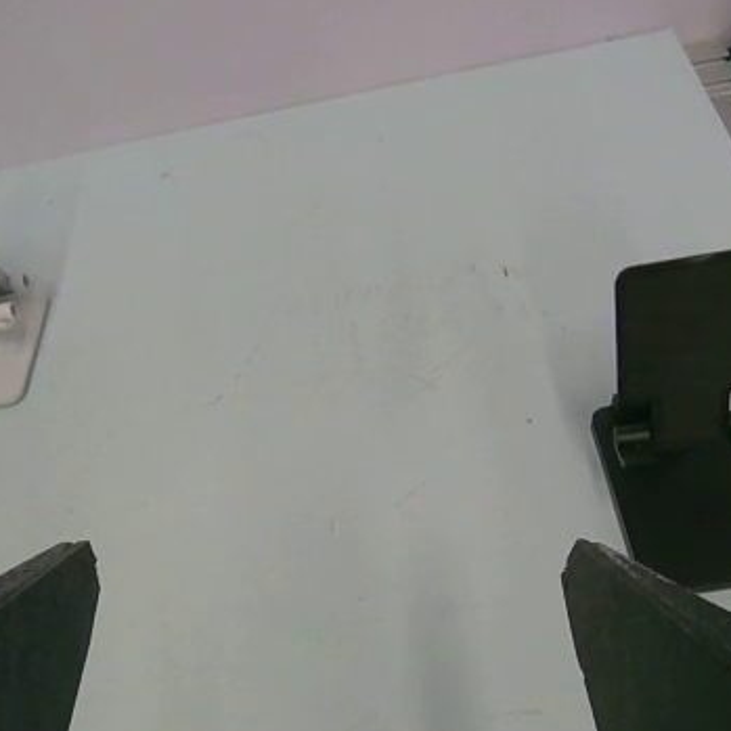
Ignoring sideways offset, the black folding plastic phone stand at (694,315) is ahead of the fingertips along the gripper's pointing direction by 19.6 cm.
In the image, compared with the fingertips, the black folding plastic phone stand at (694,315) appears higher.
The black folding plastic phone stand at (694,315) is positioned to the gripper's right.
